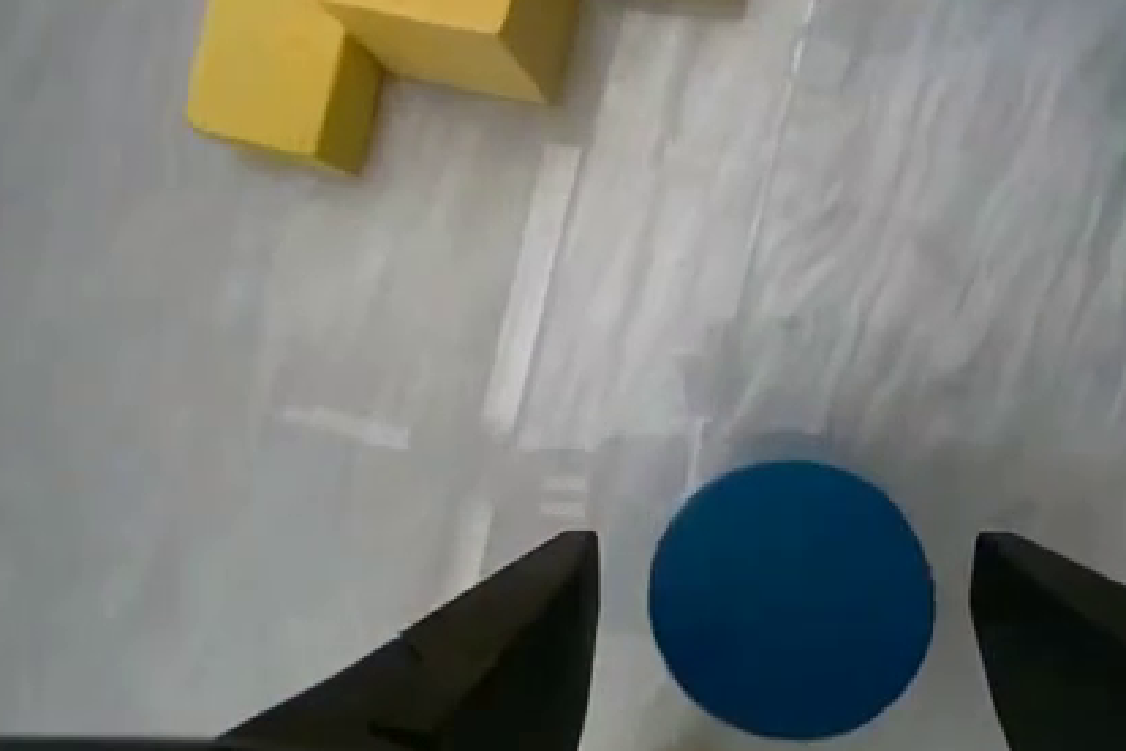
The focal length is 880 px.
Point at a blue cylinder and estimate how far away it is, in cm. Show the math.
Pixel: (792, 599)
Opposite edges: (648, 599), (934, 599)
Size in pixels = 934 - 648 = 286 px
Real size ≈ 2.9 cm
Distance = focal length * real size / size in pixels = 880 * 2.9 / 286 = 8.9 cm
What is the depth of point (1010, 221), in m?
0.15
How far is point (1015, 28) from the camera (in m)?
0.14
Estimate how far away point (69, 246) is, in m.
0.16
